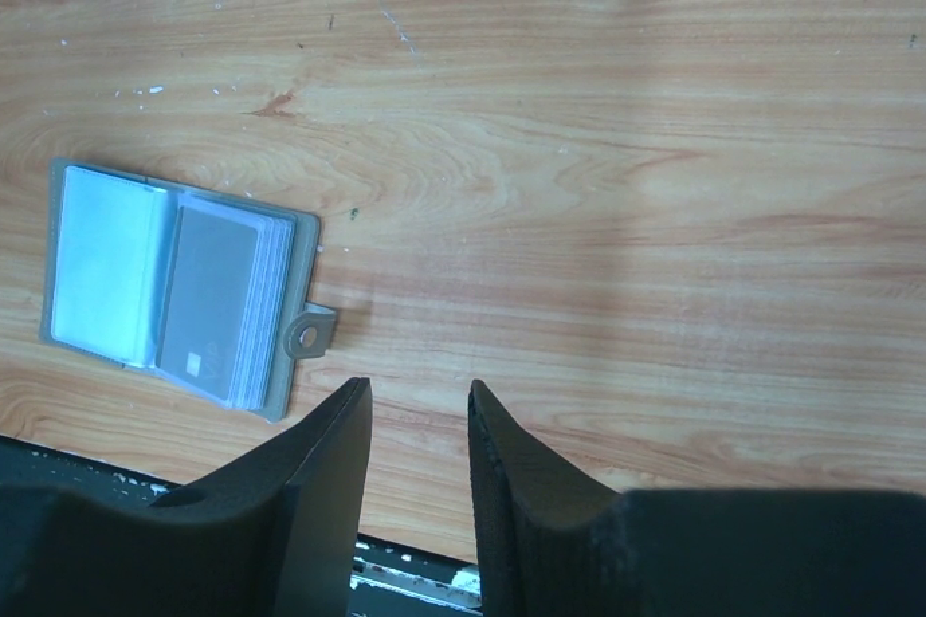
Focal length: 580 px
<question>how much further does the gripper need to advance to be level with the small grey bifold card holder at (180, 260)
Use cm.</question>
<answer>12.6</answer>
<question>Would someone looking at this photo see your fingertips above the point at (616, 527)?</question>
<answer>yes</answer>
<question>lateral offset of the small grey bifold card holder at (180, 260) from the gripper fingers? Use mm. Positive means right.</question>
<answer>-123</answer>
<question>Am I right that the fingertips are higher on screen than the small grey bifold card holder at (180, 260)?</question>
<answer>no</answer>
